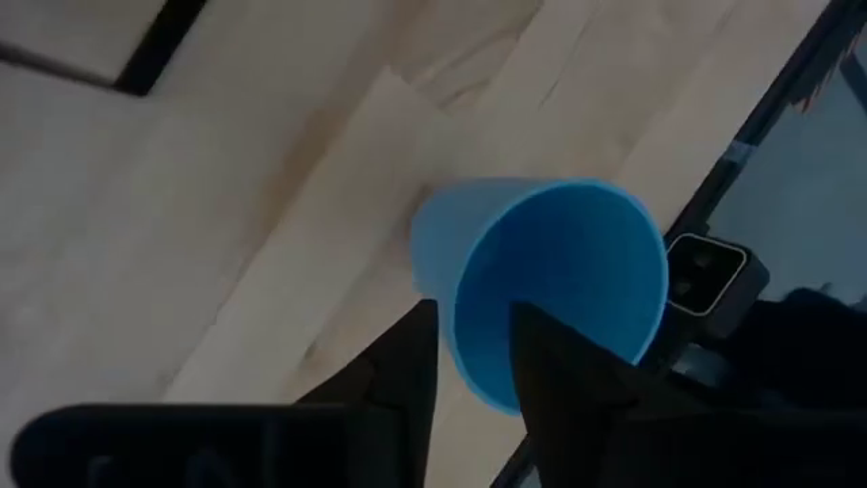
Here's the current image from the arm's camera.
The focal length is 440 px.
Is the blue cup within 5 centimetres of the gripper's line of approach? Yes.
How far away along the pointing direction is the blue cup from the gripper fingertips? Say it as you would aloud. Eight centimetres.
